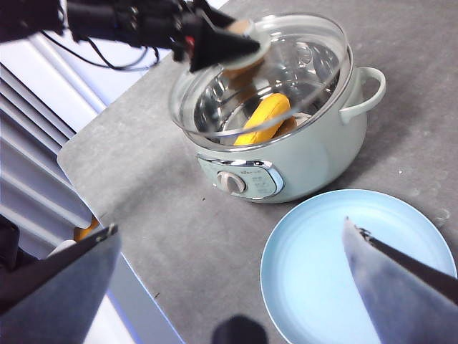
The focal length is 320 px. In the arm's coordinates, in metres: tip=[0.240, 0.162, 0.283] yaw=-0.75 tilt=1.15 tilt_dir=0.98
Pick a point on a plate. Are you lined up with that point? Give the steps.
Plate: at (315, 266)
Spot straight below the gripper: below the image
Error right in the image ≈ 0.010 m
Error up in the image ≈ 0.108 m
Image right, in the arm's axes = (cos(yaw), sin(yaw)) = (cos(-0.75), sin(-0.75)) = (0.732, -0.682)
Image up, in the arm's axes = (-sin(yaw), cos(yaw)) = (0.682, 0.732)
Move = error right × image right + error up × image up = 0.010 × (0.732, -0.682) + 0.108 × (0.682, 0.732) = (0.081, 0.072) m
Target = tip + move = (0.240, 0.162) + (0.081, 0.072) = (0.321, 0.234) m
Length of the move = √(0.081² + 0.072²) = 0.108 m
Lined up (within 0.02 m)? 0.108 ≥ 0.02, so no
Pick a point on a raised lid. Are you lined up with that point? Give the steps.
Raised lid: at (286, 64)
Spot straight below the gripper: below the image
Error right in the image ≈ 0.028 m
Error up in the image ≈ 0.385 m
Image right, in the arm's axes = (cos(yaw), sin(yaw)) = (cos(-0.75), sin(-0.75)) = (0.732, -0.682)
Image up, in the arm's axes = (-sin(yaw), cos(yaw)) = (0.682, 0.732)
Move = error right × image right + error up × image up = 0.028 × (0.732, -0.682) + 0.385 × (0.682, 0.732) = (0.283, 0.263) m
Target = tip + move = (0.240, 0.162) + (0.283, 0.263) = (0.523, 0.425) m
Length of the move = √(0.283² + 0.263²) = 0.386 m
Lined up (within 0.02 m)? 0.386 ≥ 0.02, so no
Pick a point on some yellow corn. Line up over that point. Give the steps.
Yellow corn: at (264, 119)
Spot straight below the gripper: below the image
Error right in the image ≈ -0.016 m
Error up in the image ≈ 0.294 m
Image right, in the arm's axes = (cos(yaw), sin(yaw)) = (cos(-0.75), sin(-0.75)) = (0.732, -0.682)
Image up, in the arm's axes = (-sin(yaw), cos(yaw)) = (0.682, 0.732)
Move = error right × image right + error up × image up = -0.016 × (0.732, -0.682) + 0.294 × (0.682, 0.732) = (0.189, 0.226) m
Target = tip + move = (0.240, 0.162) + (0.189, 0.226) = (0.429, 0.388) m
Length of the move = √(0.189² + 0.226²) = 0.295 m
Already lined up (within 0.02 m)? 0.295 ≥ 0.02, so no
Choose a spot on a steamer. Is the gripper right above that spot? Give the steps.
Steamer: at (315, 153)
Spot straight below the gripper: below the image
Error right in the image ≈ 0.040 m
Error up in the image ≈ 0.199 m
Image right, in the arm's axes = (cos(yaw), sin(yaw)) = (cos(-0.75), sin(-0.75)) = (0.732, -0.682)
Image up, in the arm's axes = (-sin(yaw), cos(yaw)) = (0.682, 0.732)
Move = error right × image right + error up × image up = 0.040 × (0.732, -0.682) + 0.199 × (0.682, 0.732) = (0.165, 0.118) m
Target = tip + move = (0.240, 0.162) + (0.165, 0.118) = (0.405, 0.280) m
Length of the move = √(0.165² + 0.118²) = 0.203 m
Lined up (within 0.02 m)? 0.203 ≥ 0.02, so no
